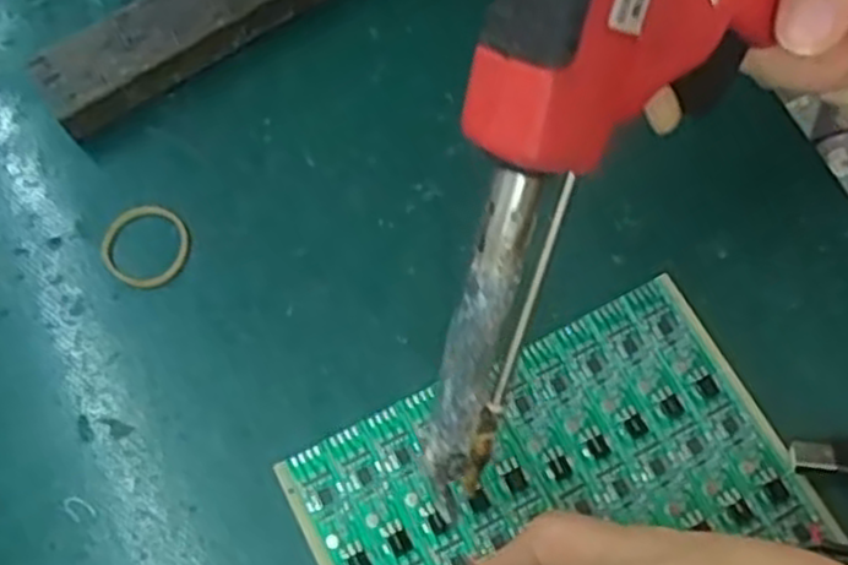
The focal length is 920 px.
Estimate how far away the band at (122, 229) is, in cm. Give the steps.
Endpoints: (99, 247), (193, 247)
Physical span: about 3.2 cm
Span in the image = 193 - 99 = 94 px
Distance from the camera = focal length * physical span / span in the image = 920 * 3.2 / 94 = 31.3 cm
